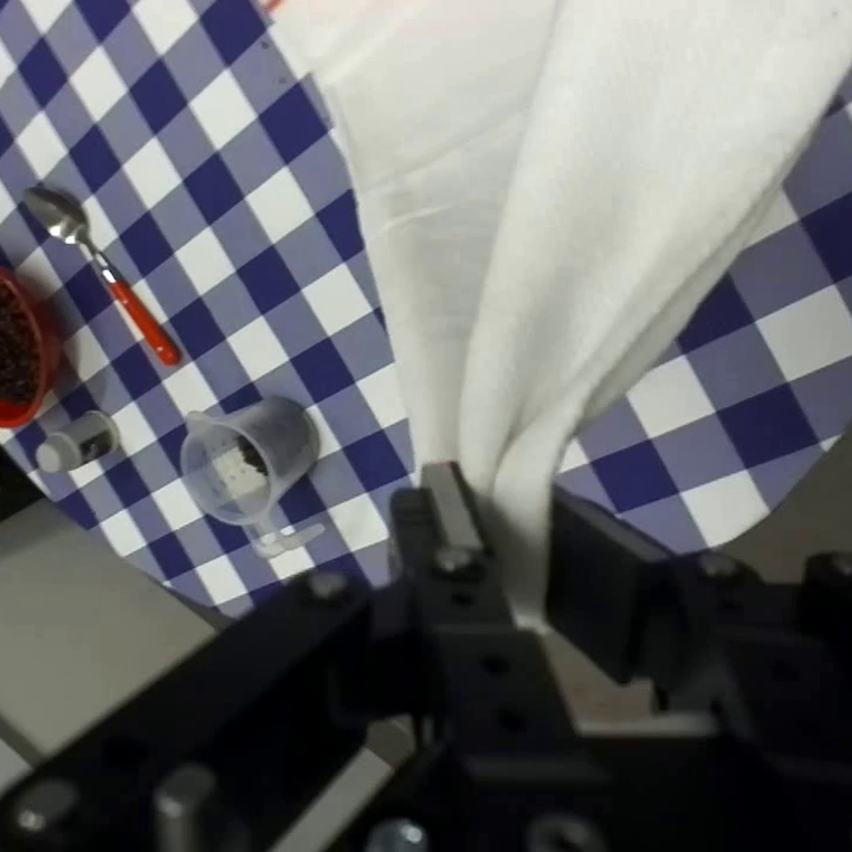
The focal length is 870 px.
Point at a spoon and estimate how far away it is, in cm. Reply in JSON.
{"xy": [51, 205], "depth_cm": 73.7}
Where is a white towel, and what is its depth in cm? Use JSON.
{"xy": [588, 226], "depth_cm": 16.1}
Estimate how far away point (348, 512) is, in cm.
71.9
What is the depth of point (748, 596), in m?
0.122
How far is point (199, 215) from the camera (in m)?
0.691
